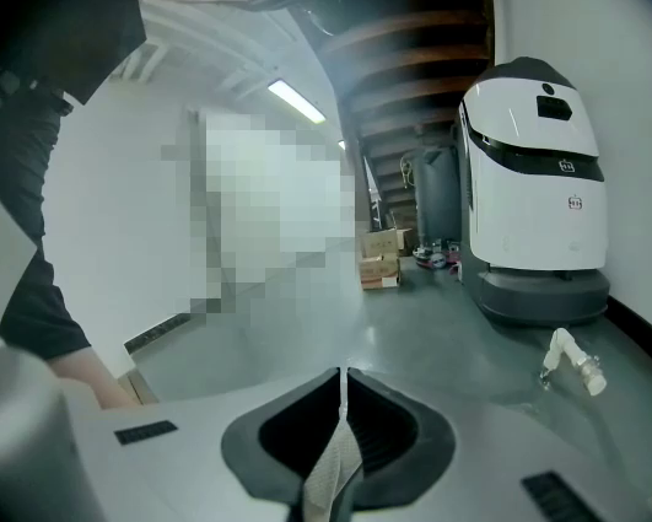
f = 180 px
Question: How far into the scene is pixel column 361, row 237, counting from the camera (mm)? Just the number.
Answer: 1336

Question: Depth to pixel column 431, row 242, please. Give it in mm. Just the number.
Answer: 1429

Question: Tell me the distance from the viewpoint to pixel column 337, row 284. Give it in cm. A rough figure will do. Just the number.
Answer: 158

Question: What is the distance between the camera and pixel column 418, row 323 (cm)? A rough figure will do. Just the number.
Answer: 75

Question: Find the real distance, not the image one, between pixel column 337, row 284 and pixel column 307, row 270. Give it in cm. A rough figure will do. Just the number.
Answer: 86

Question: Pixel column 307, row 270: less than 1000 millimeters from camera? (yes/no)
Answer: no

